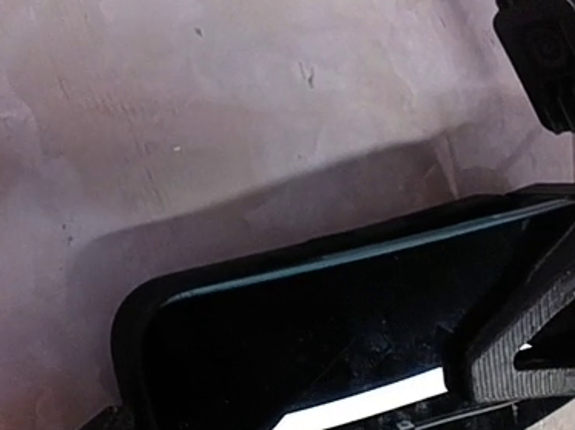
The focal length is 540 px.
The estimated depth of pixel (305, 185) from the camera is 14.8 centimetres.
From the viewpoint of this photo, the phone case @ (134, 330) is 10.3 centimetres away.
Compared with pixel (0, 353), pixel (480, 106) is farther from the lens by 10.8 centimetres.
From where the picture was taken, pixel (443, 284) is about 13.4 centimetres away.
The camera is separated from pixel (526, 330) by 13.6 centimetres.
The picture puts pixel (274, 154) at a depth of 14.2 centimetres.
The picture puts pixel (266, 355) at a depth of 11.4 centimetres.
